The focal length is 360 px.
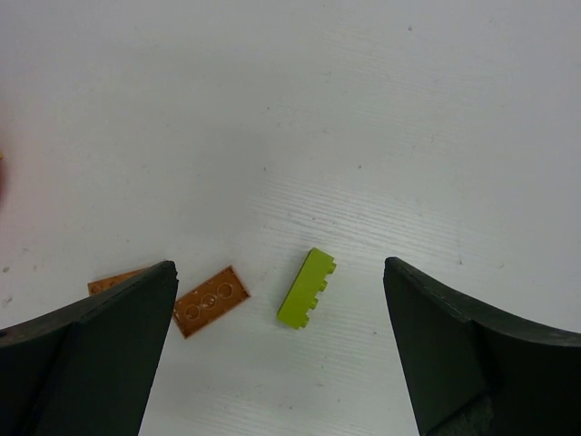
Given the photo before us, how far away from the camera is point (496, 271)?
1.041ft

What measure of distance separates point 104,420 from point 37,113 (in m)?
0.339

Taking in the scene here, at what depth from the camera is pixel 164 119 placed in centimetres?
33.3

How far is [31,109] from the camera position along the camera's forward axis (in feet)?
1.085

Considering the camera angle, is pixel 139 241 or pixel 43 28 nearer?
pixel 139 241

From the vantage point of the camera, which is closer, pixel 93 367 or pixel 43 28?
pixel 93 367

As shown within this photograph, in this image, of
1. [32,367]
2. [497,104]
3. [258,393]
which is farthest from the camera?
[497,104]

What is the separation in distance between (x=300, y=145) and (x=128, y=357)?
257mm

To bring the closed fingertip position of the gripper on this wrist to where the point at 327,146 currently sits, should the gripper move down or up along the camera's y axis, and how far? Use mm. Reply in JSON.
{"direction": "up", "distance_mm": 87}

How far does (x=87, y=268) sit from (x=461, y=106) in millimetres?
374

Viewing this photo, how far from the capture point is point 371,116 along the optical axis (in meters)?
0.338

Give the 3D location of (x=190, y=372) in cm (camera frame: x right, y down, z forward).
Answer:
(-8.5, 12.7, 29.8)

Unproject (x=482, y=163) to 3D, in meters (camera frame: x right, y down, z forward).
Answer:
(0.178, -0.053, 0.333)

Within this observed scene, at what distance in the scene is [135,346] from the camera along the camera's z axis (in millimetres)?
110

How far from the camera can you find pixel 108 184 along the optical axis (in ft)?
1.055

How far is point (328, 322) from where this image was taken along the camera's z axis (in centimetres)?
30.7

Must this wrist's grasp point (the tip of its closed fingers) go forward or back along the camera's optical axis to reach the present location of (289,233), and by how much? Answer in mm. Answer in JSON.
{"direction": "forward", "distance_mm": 169}

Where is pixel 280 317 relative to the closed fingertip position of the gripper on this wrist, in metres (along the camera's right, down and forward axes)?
(-0.004, 0.056, 0.129)

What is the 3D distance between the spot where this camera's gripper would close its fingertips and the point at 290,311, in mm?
140

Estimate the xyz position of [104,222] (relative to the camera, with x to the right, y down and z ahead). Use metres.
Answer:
(-0.166, 0.001, 0.316)

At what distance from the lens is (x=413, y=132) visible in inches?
13.24

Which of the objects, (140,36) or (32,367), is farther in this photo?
(140,36)

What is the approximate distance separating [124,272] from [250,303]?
11.2cm

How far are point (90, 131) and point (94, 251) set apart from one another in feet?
0.366

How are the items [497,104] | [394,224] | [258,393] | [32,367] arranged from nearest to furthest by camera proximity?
[32,367]
[258,393]
[394,224]
[497,104]

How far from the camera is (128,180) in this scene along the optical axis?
32.3cm

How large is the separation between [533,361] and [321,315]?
259mm
